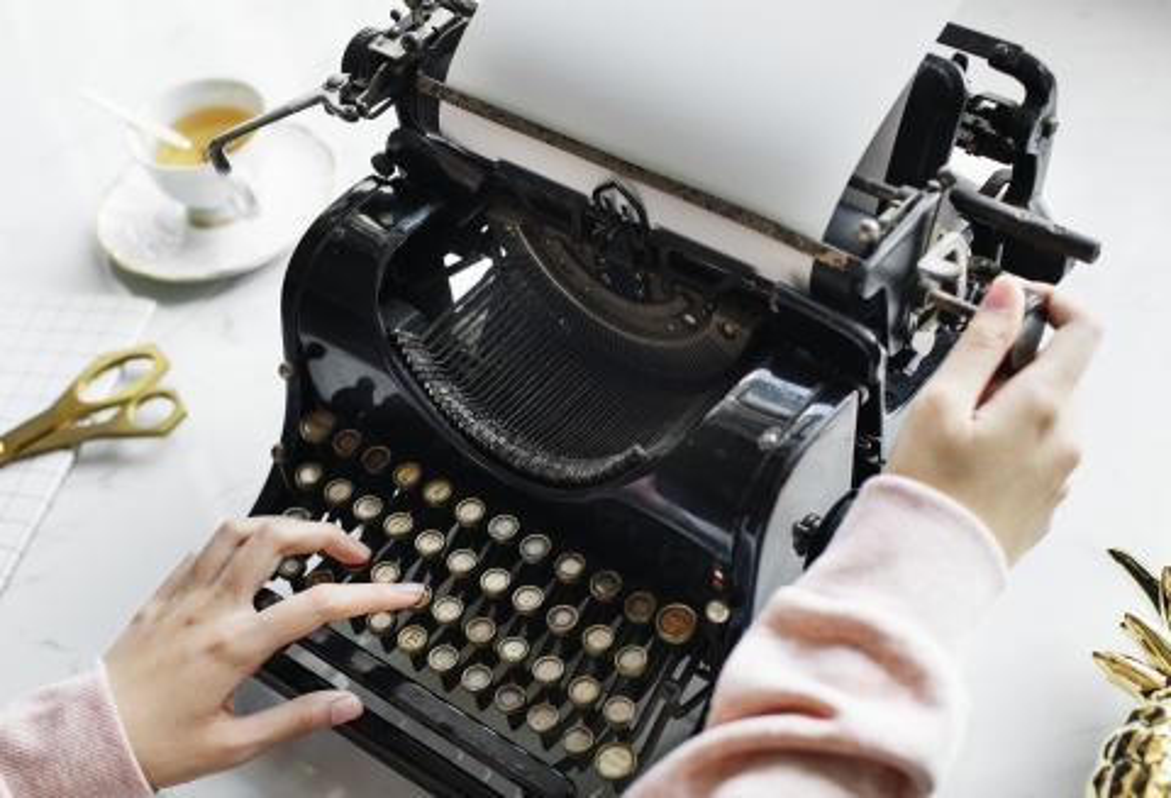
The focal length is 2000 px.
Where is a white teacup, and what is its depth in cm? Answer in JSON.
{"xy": [201, 176], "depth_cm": 113.4}
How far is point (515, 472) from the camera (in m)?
0.961
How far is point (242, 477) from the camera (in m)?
1.103
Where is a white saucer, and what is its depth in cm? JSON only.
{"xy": [228, 245], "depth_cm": 118.7}
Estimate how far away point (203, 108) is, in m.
1.178
